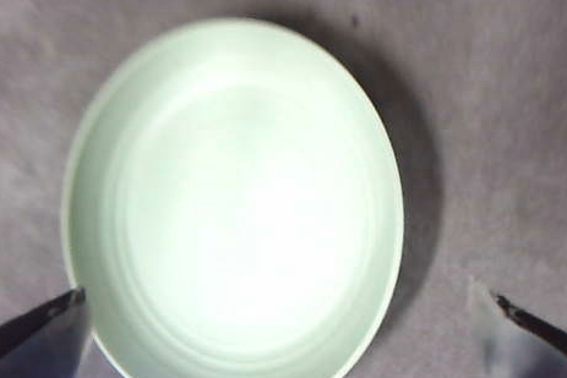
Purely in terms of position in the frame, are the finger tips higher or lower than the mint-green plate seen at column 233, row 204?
In the frame, the finger tips appear lower than the mint-green plate seen at column 233, row 204.

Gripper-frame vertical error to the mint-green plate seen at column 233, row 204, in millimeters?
For the arm to point straight at the mint-green plate seen at column 233, row 204, its up/down shift in the gripper frame is 40 millimeters down.

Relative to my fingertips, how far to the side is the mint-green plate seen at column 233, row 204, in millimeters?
Roughly 28 millimeters left for the mint-green plate seen at column 233, row 204.

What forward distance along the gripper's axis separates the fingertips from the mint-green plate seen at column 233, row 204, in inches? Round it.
6 inches.

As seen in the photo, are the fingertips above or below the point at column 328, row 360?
The fingertips appear above the point at column 328, row 360 in the photo.

